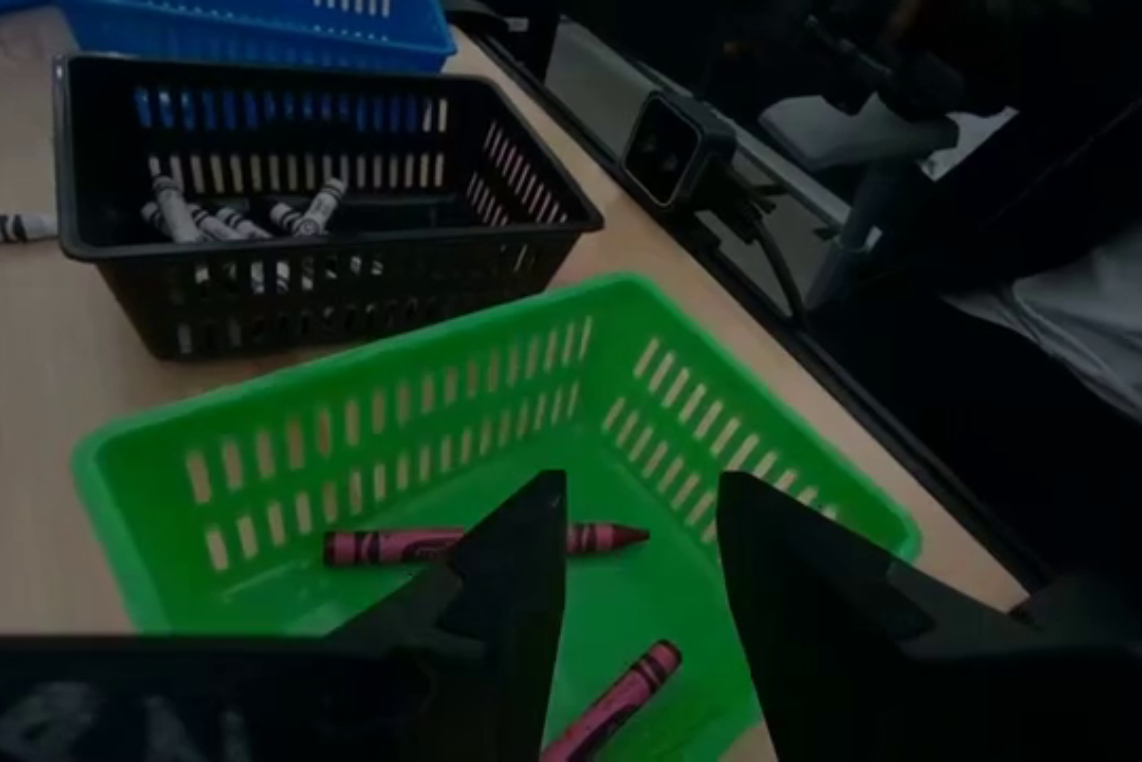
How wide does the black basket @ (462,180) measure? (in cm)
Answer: Approximately 15.4 cm
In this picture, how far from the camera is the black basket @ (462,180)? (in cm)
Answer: Approximately 31.0 cm
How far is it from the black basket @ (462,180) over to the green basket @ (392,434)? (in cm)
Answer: Approximately 16.7 cm
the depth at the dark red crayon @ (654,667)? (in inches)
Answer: Approximately 6.9 in
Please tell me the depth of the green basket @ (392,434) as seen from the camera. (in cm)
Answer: Approximately 18.1 cm
